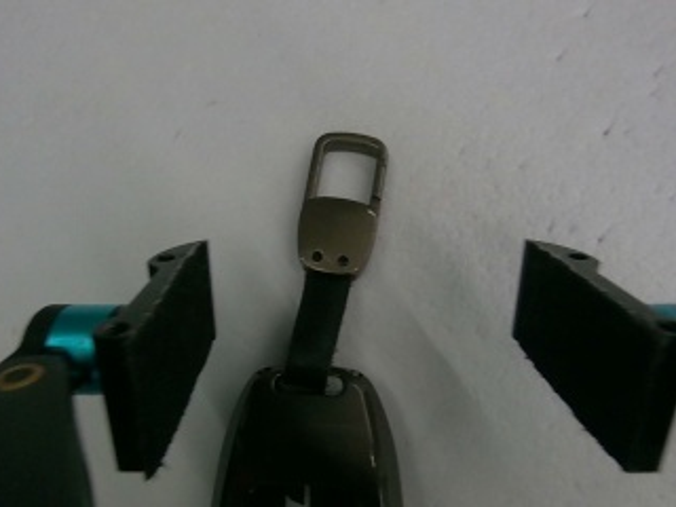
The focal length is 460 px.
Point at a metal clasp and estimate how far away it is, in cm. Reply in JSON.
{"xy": [345, 195], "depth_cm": 12.8}
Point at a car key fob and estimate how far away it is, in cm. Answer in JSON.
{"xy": [317, 421], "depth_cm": 9.9}
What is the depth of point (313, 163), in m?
0.13
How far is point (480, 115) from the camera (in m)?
0.14
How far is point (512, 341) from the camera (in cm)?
11.7
